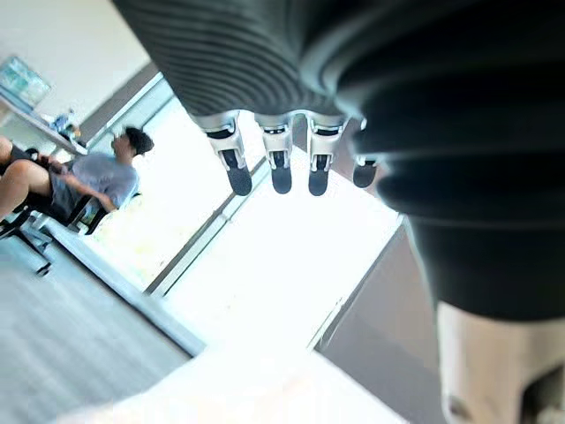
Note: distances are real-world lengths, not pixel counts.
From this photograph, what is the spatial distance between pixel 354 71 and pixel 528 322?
76 millimetres

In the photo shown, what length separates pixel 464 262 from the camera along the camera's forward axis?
0.234ft

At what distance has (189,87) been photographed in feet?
0.291

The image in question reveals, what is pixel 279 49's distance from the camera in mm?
74

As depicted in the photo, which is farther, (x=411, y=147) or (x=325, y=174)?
(x=325, y=174)

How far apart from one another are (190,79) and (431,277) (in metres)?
0.098

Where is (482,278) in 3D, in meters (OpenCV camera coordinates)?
(0.050, 0.015, 0.070)

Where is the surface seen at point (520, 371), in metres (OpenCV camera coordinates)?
(0.062, 0.040, 0.071)

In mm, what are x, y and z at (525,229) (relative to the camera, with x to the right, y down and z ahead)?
(53, 2, 61)

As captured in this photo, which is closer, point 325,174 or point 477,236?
point 477,236

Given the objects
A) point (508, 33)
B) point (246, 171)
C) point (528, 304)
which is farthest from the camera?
point (246, 171)

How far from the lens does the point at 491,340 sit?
0.241ft

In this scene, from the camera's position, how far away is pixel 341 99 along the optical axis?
0.233 feet

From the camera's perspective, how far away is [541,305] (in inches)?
2.57

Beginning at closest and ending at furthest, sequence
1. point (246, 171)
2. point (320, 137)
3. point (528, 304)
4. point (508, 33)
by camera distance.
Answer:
point (508, 33), point (528, 304), point (320, 137), point (246, 171)

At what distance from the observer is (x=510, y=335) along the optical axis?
70 millimetres

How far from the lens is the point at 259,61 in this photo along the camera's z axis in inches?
3.10

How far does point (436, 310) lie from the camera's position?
0.281ft

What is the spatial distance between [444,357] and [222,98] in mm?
119

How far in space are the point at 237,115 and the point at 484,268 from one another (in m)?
0.102

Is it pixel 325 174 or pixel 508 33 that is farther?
pixel 325 174

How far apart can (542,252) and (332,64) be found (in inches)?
2.61
